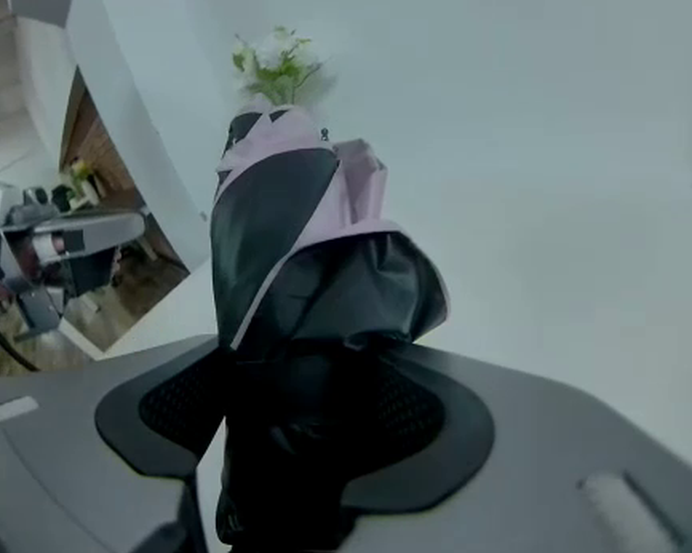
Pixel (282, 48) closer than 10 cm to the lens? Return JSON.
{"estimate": false}
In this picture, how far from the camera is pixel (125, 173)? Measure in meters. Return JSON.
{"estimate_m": 1.055}
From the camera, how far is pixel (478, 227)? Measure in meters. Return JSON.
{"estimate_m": 0.306}
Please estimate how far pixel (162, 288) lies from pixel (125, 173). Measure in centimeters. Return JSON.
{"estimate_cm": 91.3}
